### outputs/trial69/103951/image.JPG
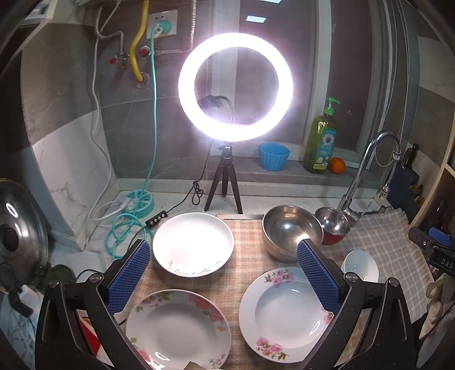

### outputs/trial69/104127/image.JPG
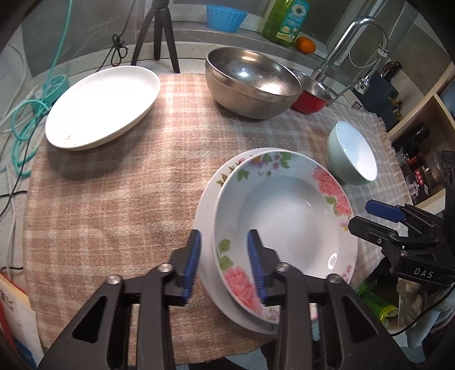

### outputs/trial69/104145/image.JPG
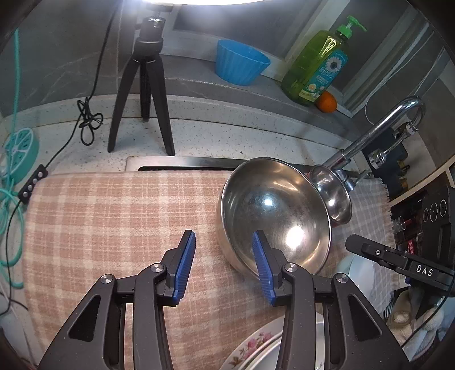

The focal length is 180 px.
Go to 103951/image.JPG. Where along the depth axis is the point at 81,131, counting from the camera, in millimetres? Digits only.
351

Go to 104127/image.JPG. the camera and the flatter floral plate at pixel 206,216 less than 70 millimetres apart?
no

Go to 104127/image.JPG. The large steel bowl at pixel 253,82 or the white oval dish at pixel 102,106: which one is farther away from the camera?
large steel bowl

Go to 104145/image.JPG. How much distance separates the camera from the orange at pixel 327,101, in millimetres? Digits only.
375

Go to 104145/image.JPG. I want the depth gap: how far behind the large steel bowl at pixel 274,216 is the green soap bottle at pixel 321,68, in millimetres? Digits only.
47

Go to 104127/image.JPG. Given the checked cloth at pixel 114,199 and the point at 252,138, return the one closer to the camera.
checked cloth at pixel 114,199

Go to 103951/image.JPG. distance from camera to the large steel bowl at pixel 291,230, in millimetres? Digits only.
394

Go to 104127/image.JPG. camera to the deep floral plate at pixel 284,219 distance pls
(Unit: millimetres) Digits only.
180

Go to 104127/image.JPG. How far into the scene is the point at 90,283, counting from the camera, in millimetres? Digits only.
114

